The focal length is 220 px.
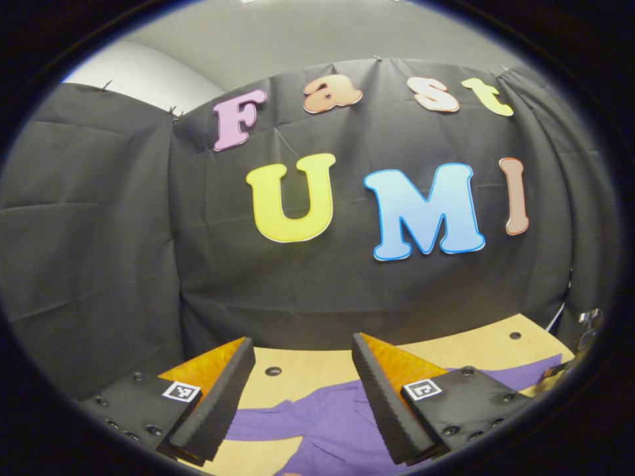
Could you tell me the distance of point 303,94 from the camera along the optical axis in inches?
31.45

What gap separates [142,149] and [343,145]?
1.085 metres

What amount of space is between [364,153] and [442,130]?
33.3 centimetres

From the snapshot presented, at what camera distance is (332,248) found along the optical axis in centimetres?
73.8

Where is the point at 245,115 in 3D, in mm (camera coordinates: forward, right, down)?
(887, -362, -734)

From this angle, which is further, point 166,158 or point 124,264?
point 166,158

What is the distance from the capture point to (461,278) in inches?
25.48

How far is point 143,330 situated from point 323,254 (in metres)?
0.958

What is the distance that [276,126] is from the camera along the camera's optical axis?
2.750 ft

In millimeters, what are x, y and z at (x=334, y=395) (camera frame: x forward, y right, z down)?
(455, 59, 520)

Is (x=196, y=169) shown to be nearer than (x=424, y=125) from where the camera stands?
No

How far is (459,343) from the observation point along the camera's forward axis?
59.1 cm

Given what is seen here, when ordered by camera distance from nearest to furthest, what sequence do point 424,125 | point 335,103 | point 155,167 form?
1. point 424,125
2. point 335,103
3. point 155,167

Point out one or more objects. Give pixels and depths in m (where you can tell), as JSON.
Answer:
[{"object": "light wooden table", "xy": [304, 377], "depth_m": 0.586}, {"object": "purple garment", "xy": [317, 423]}]

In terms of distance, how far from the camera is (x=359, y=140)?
70.9cm

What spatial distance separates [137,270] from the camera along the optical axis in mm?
729

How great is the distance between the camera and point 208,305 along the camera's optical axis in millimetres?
916

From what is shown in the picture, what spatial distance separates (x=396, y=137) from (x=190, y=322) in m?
1.433
